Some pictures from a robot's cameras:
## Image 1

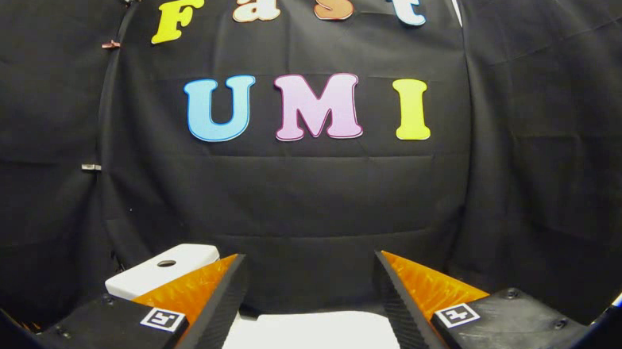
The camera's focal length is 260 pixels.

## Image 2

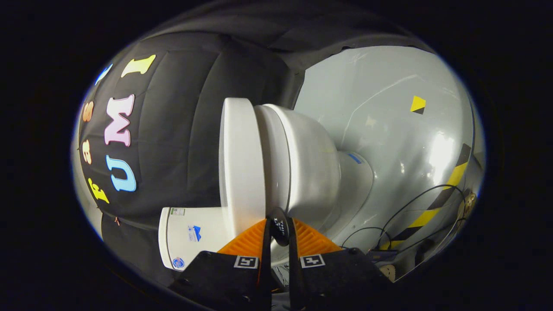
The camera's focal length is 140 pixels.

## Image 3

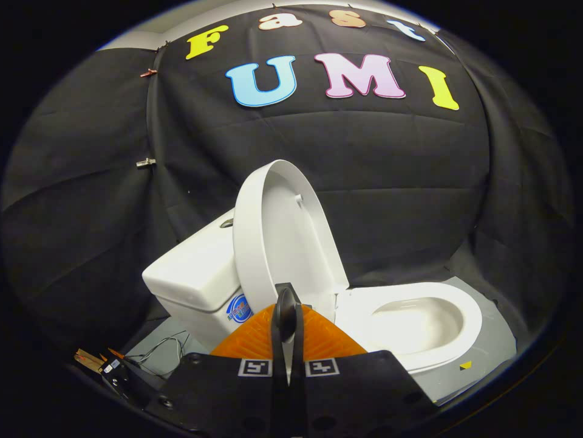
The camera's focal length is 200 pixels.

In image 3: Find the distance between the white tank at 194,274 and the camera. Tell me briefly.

The distance from the camera to the white tank at 194,274 is 0.156 metres.

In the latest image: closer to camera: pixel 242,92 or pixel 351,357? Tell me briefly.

Of pixel 242,92 and pixel 351,357, the camera is closer to pixel 351,357.

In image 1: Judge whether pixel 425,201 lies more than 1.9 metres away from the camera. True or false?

False

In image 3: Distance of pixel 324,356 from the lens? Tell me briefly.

Seen from the camera, pixel 324,356 lies at a depth of 0.073 metres.

